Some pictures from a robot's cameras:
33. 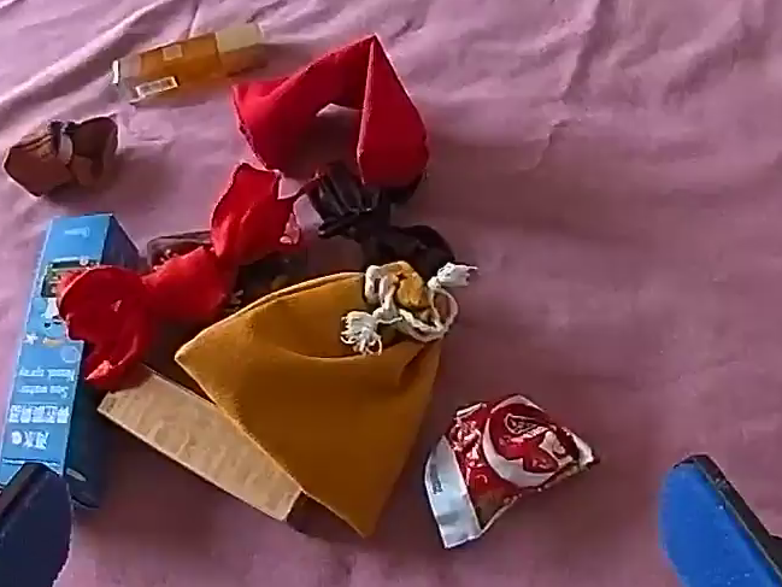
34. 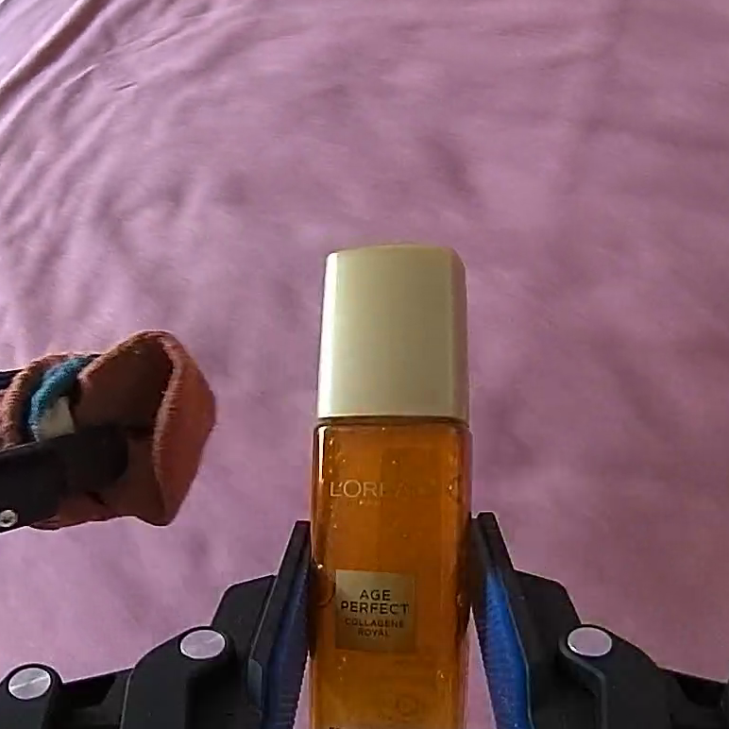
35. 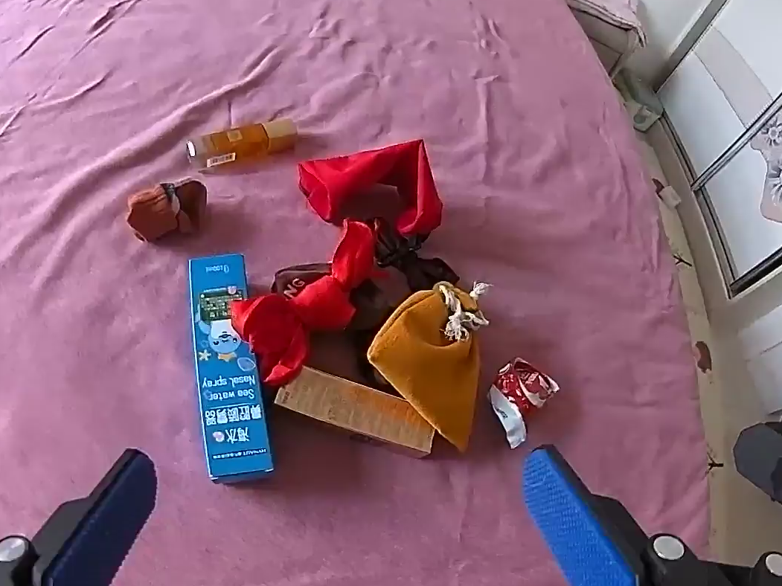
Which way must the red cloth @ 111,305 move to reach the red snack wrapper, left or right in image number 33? right
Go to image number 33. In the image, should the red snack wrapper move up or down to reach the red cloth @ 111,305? up
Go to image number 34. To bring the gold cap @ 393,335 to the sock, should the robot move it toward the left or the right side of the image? left
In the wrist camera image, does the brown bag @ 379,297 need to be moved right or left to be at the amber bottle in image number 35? left
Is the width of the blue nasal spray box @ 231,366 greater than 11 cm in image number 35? no
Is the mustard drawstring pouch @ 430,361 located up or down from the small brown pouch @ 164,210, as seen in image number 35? down
